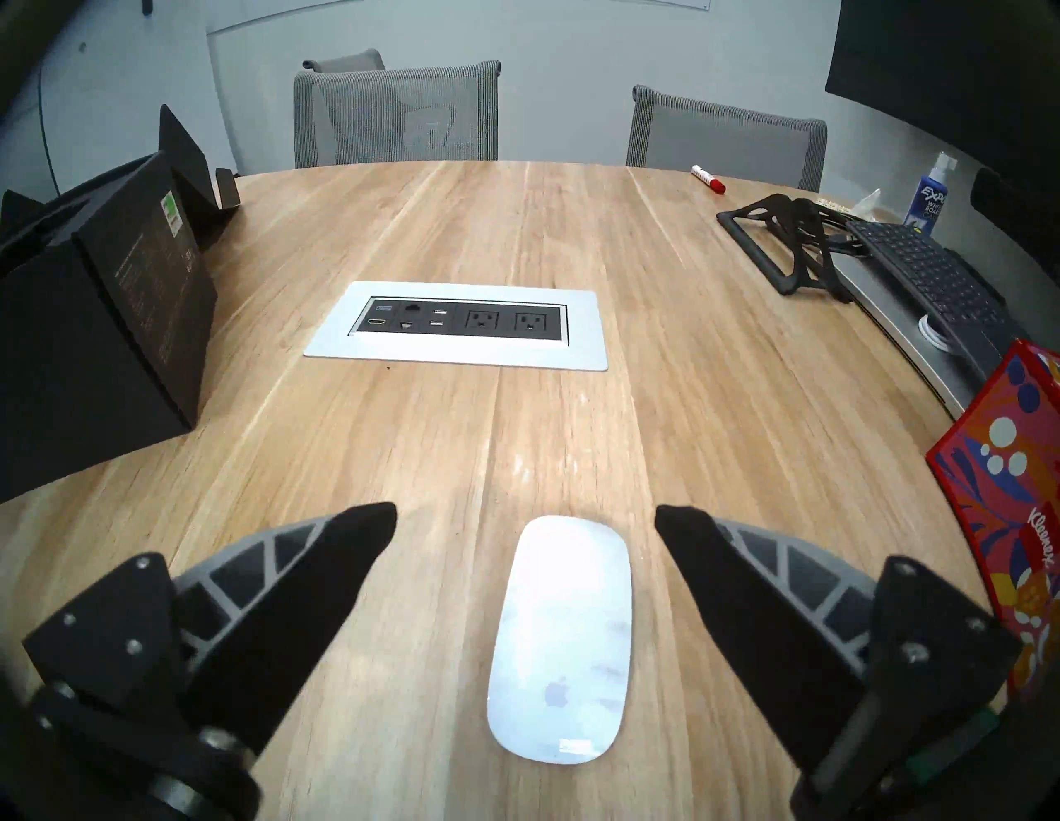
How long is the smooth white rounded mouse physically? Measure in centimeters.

11.1 cm.

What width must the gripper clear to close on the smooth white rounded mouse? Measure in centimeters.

5.7 cm.

